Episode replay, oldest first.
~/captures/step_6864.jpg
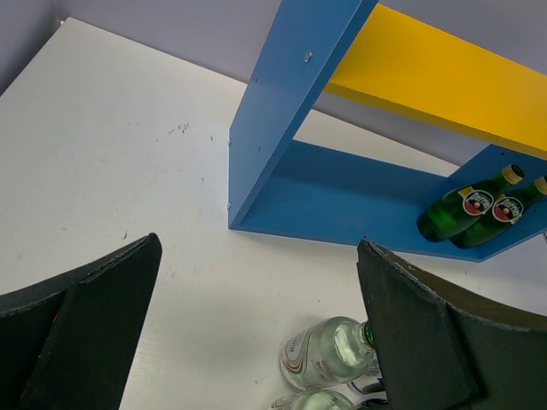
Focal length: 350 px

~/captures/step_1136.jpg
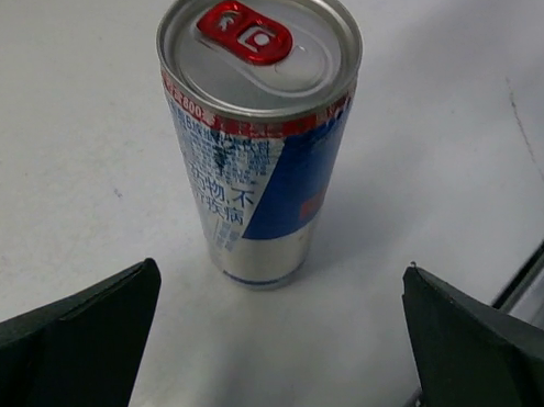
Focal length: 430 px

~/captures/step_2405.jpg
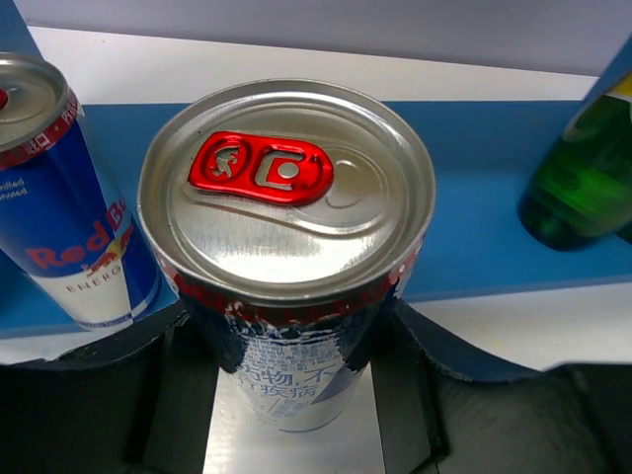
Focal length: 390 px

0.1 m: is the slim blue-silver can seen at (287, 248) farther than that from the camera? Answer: no
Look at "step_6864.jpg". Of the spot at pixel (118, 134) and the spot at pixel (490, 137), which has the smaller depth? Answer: the spot at pixel (490, 137)
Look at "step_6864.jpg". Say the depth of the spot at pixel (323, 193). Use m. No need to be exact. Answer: about 0.60 m
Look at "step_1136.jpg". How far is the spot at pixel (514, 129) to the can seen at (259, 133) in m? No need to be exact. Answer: about 0.23 m
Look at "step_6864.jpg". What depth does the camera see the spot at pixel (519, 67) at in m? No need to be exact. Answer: about 0.52 m
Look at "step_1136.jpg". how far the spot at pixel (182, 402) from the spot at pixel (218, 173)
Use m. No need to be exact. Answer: about 0.12 m
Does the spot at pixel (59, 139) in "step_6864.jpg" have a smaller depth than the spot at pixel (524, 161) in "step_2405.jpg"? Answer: no
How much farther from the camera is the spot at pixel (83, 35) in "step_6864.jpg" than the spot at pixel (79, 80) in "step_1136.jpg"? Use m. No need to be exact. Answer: 0.32 m
